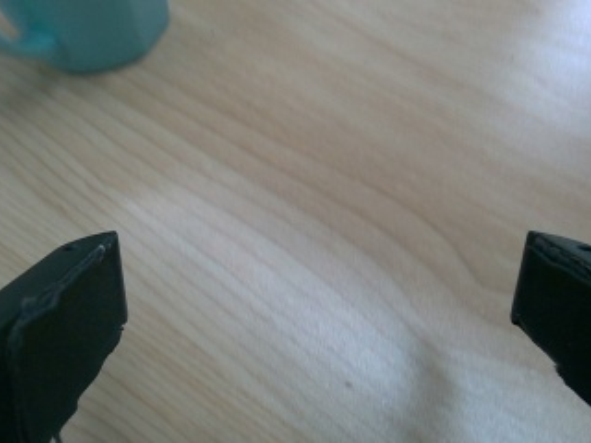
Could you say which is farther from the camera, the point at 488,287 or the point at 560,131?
the point at 560,131

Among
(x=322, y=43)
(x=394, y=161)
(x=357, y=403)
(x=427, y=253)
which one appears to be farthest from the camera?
(x=322, y=43)

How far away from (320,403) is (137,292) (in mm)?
70

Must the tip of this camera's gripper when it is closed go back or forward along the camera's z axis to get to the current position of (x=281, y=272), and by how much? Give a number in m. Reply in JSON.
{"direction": "forward", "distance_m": 0.028}

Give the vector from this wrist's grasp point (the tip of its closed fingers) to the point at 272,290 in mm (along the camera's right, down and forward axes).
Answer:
(-13, 17, 24)

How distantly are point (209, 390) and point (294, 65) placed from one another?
147 millimetres

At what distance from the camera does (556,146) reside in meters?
0.169

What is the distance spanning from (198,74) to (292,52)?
4.7cm

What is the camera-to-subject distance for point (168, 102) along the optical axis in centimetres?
18.0

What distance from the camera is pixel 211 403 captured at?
11.9 centimetres

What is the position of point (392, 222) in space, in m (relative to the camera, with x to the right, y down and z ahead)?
(0.036, 0.000, 0.150)

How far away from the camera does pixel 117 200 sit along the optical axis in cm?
15.4

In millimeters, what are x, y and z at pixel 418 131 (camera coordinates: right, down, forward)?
(52, -38, 172)

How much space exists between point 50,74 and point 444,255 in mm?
196

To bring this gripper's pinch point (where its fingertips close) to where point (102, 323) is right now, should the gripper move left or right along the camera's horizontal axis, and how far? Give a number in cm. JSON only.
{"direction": "left", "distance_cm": 4.1}

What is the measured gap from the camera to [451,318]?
0.436ft

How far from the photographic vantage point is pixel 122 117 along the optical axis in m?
0.176

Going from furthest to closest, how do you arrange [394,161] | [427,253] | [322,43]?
[322,43]
[394,161]
[427,253]

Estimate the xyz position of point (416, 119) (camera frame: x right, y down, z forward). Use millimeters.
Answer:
(52, -44, 176)

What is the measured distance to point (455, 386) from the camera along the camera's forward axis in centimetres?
12.3

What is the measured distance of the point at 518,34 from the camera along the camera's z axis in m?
0.204

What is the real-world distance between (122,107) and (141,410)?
12.8cm

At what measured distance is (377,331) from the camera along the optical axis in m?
0.131

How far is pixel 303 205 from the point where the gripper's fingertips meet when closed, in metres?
0.043

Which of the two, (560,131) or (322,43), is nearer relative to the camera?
(560,131)

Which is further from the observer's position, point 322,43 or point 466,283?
point 322,43
